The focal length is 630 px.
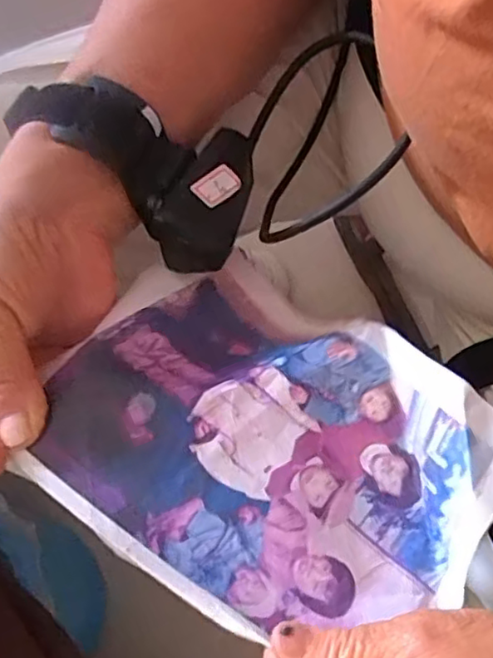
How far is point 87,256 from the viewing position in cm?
27.4

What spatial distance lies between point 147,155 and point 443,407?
0.168 meters

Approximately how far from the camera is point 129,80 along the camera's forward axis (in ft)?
0.983

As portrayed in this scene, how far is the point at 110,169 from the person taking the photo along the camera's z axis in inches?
11.04

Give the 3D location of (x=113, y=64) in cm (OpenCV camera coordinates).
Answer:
(-5.8, -11.7, 29.5)

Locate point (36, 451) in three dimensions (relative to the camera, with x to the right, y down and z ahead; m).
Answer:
(-0.078, 0.047, 0.243)

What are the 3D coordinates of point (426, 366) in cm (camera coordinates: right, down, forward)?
(7.6, 1.6, 25.6)

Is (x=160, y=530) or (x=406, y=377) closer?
(x=160, y=530)

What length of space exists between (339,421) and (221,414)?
0.168 ft

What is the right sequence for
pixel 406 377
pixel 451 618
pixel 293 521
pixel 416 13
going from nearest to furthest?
pixel 451 618
pixel 416 13
pixel 293 521
pixel 406 377

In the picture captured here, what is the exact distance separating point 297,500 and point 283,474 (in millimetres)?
12

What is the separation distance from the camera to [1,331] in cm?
24.1

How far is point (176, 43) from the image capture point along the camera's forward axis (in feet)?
0.990

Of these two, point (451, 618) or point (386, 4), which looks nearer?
point (451, 618)

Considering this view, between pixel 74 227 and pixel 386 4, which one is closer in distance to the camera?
pixel 386 4

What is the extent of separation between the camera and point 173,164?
29.5 cm

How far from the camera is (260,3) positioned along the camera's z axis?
12.68 inches

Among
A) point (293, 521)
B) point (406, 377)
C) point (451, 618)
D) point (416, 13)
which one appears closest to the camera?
point (451, 618)

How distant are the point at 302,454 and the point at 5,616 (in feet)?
0.797

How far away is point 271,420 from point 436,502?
0.246 feet

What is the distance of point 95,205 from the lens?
27.6 centimetres

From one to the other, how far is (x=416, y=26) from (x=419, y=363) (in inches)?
5.05

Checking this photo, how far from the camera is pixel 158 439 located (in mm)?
249
